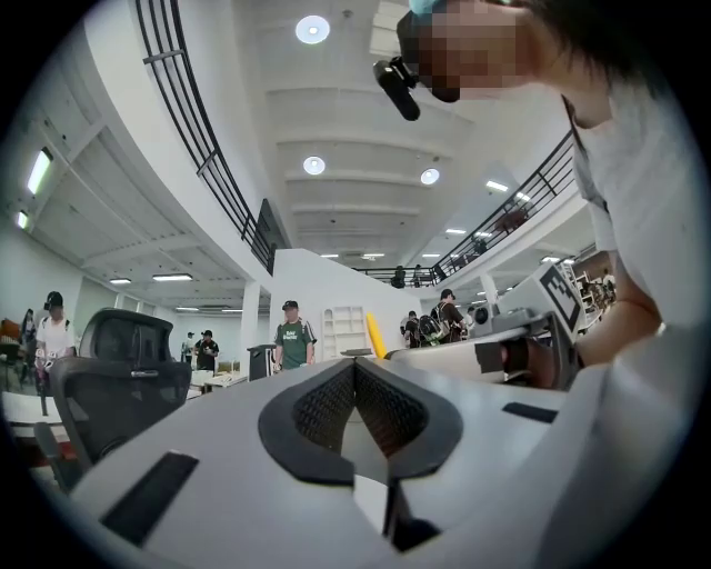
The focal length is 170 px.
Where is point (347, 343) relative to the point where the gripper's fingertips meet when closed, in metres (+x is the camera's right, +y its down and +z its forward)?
(-0.173, 1.329, 3.493)

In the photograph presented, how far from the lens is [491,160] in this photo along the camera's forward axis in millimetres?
3239

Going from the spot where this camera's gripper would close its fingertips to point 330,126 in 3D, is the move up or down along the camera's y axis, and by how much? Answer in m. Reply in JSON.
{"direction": "up", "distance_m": 3.671}

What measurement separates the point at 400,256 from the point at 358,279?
3.326 metres

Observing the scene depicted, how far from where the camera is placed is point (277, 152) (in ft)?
11.334

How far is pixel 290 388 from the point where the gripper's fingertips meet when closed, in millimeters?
57

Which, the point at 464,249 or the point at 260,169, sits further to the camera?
the point at 464,249

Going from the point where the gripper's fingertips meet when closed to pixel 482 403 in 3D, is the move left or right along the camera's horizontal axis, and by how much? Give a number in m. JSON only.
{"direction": "right", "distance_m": 0.042}

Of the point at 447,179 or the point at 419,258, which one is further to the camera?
the point at 419,258

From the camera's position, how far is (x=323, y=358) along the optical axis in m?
3.388

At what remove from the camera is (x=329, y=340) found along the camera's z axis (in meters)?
3.565

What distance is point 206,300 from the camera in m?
4.273

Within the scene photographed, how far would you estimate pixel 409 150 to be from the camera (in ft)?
12.054

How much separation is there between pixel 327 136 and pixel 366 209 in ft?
8.348

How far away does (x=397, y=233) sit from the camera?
6428mm

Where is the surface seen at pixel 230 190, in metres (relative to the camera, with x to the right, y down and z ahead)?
(-2.080, -1.537, 2.233)

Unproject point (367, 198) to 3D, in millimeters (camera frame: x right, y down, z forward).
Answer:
(402, -2677, 5026)

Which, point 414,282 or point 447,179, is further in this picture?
point 414,282

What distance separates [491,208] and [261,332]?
26.581 feet

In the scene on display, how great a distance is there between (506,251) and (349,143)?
467.8 centimetres

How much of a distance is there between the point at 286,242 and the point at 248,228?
2.341 m

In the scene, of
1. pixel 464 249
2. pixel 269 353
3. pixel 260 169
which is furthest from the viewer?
pixel 464 249

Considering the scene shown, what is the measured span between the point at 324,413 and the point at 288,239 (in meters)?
5.837

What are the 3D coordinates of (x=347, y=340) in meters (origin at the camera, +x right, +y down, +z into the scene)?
(-0.166, 1.316, 3.638)

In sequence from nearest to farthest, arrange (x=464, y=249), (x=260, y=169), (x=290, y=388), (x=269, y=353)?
(x=290, y=388), (x=269, y=353), (x=260, y=169), (x=464, y=249)

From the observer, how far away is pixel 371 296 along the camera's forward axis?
165.48 inches

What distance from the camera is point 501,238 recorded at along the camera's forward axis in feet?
12.188
